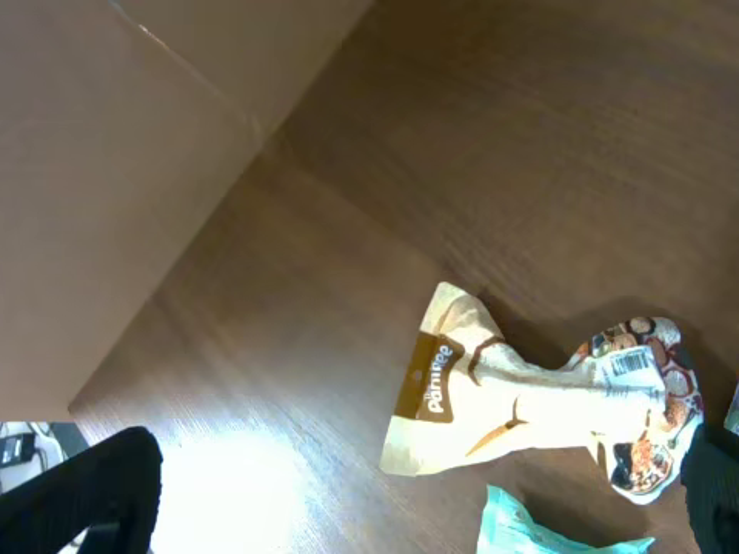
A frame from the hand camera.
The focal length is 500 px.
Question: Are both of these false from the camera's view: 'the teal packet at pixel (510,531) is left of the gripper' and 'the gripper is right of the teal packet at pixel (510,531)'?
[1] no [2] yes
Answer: 2

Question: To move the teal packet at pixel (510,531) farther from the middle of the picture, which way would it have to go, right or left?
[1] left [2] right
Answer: 2

